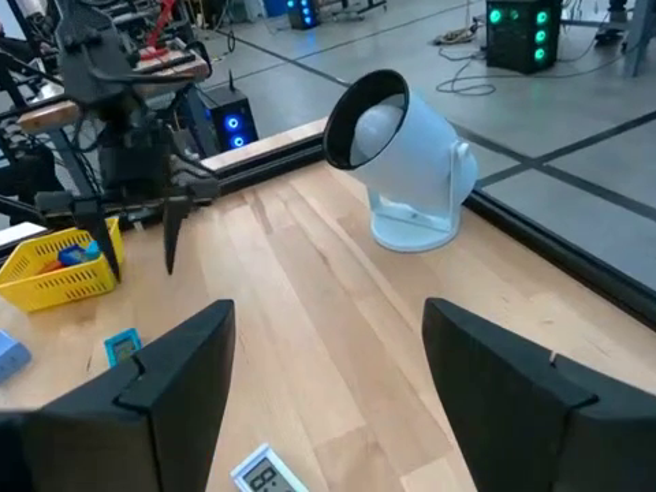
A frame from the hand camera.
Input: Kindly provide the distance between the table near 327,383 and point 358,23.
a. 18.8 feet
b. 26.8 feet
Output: a. 18.8 feet
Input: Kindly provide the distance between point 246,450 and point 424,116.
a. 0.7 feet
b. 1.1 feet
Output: b. 1.1 feet
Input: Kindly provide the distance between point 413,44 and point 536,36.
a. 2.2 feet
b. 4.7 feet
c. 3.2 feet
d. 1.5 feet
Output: b. 4.7 feet
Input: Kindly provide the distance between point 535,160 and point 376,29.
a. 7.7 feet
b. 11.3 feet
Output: b. 11.3 feet
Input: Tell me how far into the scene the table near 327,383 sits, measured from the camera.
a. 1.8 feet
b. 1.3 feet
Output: b. 1.3 feet
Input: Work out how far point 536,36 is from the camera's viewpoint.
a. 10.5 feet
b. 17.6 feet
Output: a. 10.5 feet
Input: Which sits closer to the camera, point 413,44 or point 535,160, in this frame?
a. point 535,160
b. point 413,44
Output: a. point 535,160
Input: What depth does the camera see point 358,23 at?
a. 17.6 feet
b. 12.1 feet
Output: a. 17.6 feet
